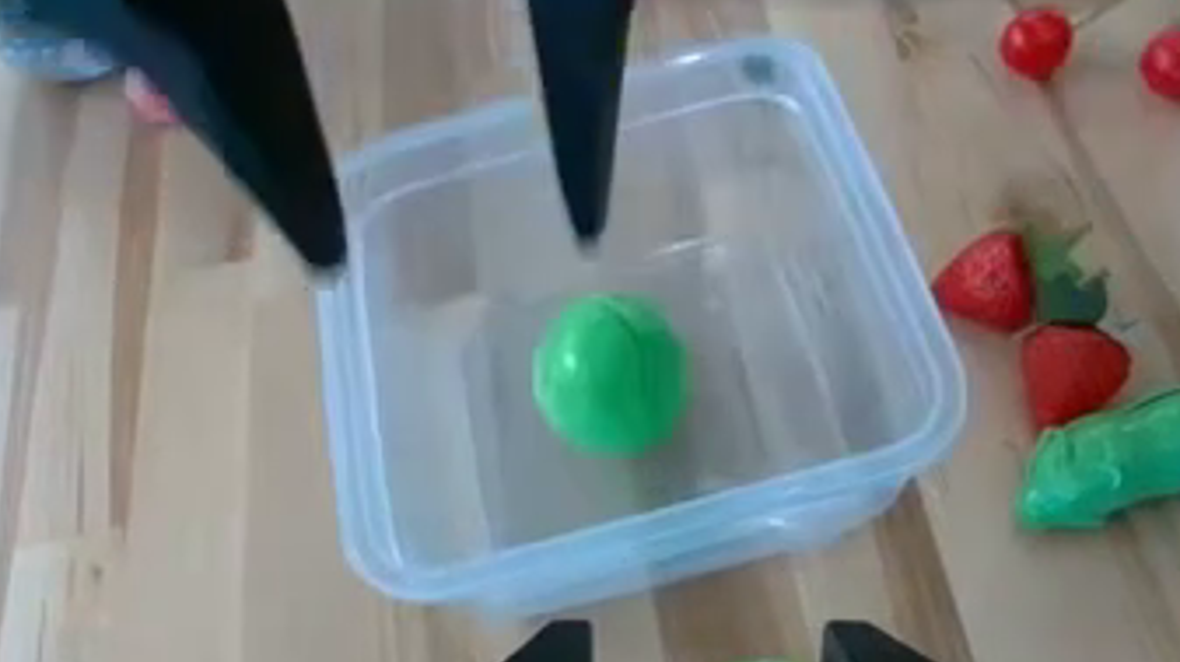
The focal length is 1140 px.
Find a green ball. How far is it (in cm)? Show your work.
Location: (611, 355)
Edges: (611, 295), (611, 453)
Apparent span = 453 - 295 = 158 px
Actual span ≈ 5.0 cm
Distance from the camera = focal length * actual span / apparent span = 1140 * 5.0 / 158 = 36.1 cm
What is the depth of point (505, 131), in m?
0.380
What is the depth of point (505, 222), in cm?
41.6
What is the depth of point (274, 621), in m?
0.375
